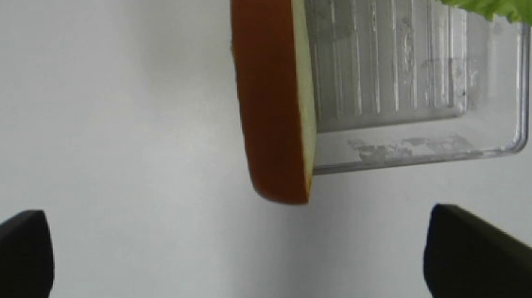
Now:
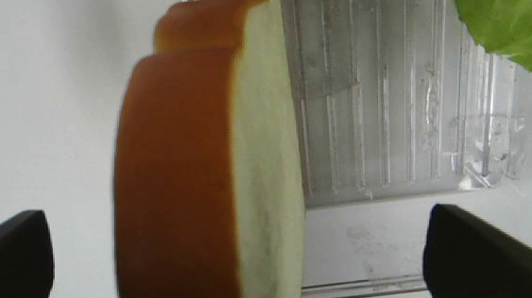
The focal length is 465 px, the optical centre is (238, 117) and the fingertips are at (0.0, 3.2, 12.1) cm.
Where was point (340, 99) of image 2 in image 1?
[343, 44]
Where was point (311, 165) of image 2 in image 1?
[320, 96]
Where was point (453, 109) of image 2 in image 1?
[424, 54]
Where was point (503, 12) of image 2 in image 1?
out of view
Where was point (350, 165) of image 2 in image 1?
[349, 97]
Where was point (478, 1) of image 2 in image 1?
out of view
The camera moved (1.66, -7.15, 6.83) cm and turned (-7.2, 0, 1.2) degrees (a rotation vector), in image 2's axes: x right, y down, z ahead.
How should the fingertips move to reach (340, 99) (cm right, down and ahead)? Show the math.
Match in image 1: (343, 44)
Lens distortion: small
Without the rotation = (343, 44) rotated by (7.2, 0, -1.2) degrees = (344, -20)
Parallax in y = -20 - 99 = -119 px
Pixels from centre = -20 - 117 = -137 px
Depth = (focal length * move down - pixels from centre * move ahead) / parallax = (465 * (-7.15) - (-137) * 6.83) / (-119) = (-3324.75 - (-935.71)) / (-119) = -2389.04 / (-119) = 20.1 cm
Right of the camera = (x - centre x) * depth / focal length = (340 - 238) * 20.1 / 465 = 4.4 cm
Down from the camera = (y - centre y) * depth / focal length = (99 - 117) * 20.1 / 465 = -0.8 cm
Offset = (right, down, depth) - fingertips = (4.4, -0.8, 20.1) - (0.0, 3.2, 12.1) = (4.4, -4.0, 8.0) cm
Between the fingers? no
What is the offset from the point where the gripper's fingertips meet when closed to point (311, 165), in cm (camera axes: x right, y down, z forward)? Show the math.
Match in image 1: (320, 96)
Lens distortion: small
Without the rotation = (320, 96) rotated by (7.2, 0, -1.2) degrees = (320, 35)
Parallax in y = 35 - 165 = -130 px
Pixels from centre = 35 - 117 = -82 px
Depth = (focal length * move down - pixels from centre * move ahead) / parallax = (465 * (-7.15) - (-82) * 6.83) / (-130) = (-3324.75 - (-560.06)) / (-130) = -2764.69 / (-130) = 21.3 cm
Right of the camera = (x - centre x) * depth / focal length = (311 - 238) * 21.3 / 465 = 3.3 cm
Down from the camera = (y - centre y) * depth / focal length = (165 - 117) * 21.3 / 465 = 2.2 cm
Offset = (right, down, depth) - fingertips = (3.3, 2.2, 21.3) - (0.0, 3.2, 12.1) = (3.3, -1.0, 9.2) cm
Between the fingers? no
